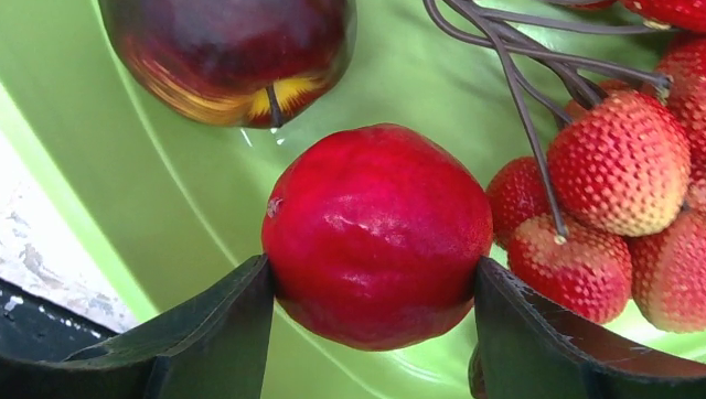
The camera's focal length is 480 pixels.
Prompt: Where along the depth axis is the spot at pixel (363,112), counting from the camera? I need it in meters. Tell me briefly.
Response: 0.194 meters, roughly.

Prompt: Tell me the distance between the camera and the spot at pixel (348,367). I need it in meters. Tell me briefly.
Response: Maybe 0.219 meters.

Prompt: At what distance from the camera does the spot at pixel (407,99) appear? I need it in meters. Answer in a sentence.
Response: The depth is 0.190 meters.

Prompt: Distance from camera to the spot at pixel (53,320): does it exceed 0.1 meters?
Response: Yes.

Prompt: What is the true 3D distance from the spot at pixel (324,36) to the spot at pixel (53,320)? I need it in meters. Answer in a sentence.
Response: I get 0.215 meters.

